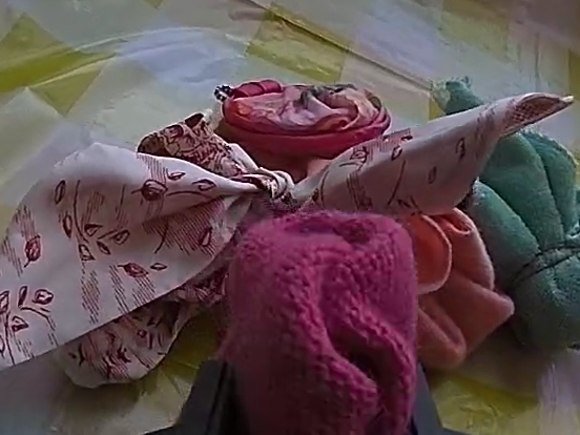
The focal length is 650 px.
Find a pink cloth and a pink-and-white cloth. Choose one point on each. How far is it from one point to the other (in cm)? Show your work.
Pink cloth: at (319, 343), depth ≈ 9.4 cm
Pink-and-white cloth: at (116, 229), depth ≈ 18.5 cm
Offset across the image ≈ 5.9 cm
Depth offset = 18.5 - 9.4 = 9.1 cm
Distance = √(offset across the image² + depth offset²) = √(5.9² + 9.1²) = 10.8 cm
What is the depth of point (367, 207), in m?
0.193
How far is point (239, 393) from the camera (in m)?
0.102
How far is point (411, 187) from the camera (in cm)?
18.8
